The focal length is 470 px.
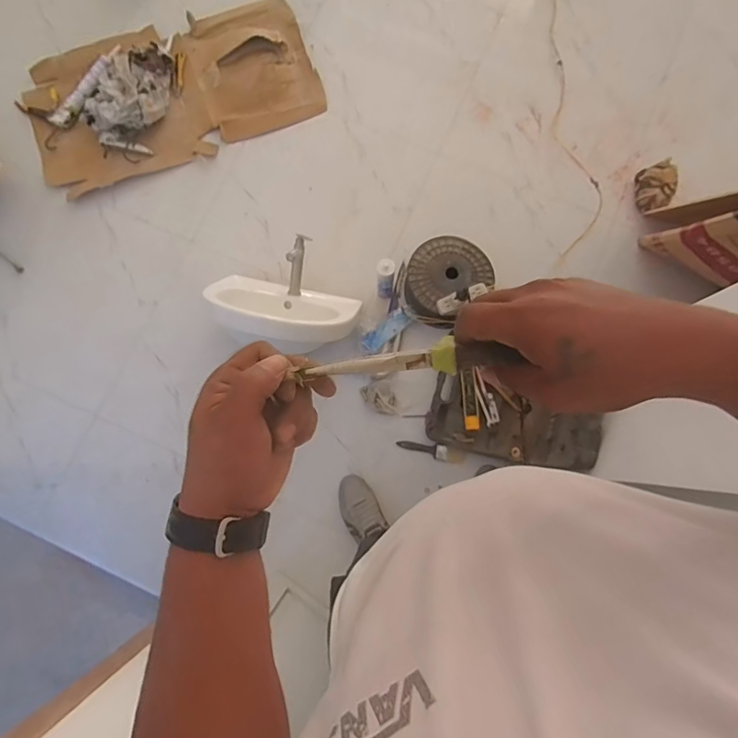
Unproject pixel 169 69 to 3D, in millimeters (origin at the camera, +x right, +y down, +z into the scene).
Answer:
(-743, -1117, 1725)

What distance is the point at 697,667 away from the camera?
0.195 meters

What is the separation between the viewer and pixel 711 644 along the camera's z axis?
20.4 centimetres

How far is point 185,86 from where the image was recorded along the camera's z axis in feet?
5.612

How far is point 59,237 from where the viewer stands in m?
1.592

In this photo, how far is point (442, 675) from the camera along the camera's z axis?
23.2 centimetres

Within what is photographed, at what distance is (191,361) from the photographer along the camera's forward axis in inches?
58.18

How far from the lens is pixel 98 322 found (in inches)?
59.74

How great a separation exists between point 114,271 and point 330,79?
3.440 feet

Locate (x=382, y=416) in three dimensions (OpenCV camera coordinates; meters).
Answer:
(0.041, 0.140, 1.412)

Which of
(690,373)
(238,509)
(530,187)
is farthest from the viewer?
(530,187)

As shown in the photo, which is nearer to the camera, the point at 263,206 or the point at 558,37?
the point at 263,206

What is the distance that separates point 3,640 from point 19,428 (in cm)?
67.4

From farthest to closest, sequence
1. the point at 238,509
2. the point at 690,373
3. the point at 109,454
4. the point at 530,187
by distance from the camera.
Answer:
the point at 530,187
the point at 109,454
the point at 238,509
the point at 690,373

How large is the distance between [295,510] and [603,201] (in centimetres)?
139.9

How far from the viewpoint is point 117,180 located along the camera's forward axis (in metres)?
1.609

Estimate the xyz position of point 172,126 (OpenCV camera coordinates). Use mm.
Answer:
(-702, -869, 1660)

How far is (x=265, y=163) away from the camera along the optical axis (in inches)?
64.54

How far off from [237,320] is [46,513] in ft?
2.834

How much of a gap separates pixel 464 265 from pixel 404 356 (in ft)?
3.732

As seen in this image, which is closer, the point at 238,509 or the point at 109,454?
the point at 238,509

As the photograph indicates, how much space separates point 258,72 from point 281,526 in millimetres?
1597

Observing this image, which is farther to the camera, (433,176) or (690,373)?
(433,176)
